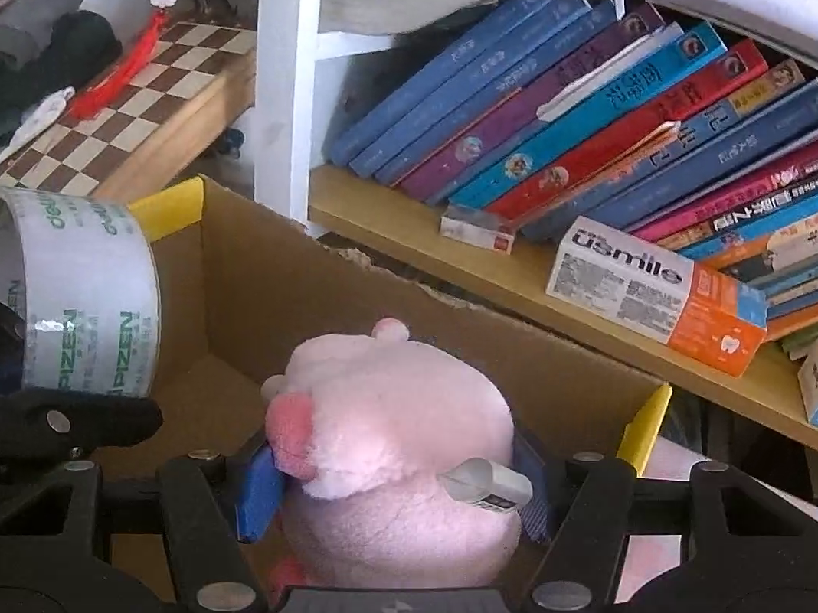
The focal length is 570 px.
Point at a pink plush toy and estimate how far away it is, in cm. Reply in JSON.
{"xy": [367, 418], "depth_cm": 11.4}
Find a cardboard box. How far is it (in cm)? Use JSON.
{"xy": [605, 270], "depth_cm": 33.8}
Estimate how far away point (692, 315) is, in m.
0.318
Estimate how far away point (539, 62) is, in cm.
36.2
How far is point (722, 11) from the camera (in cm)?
24.4
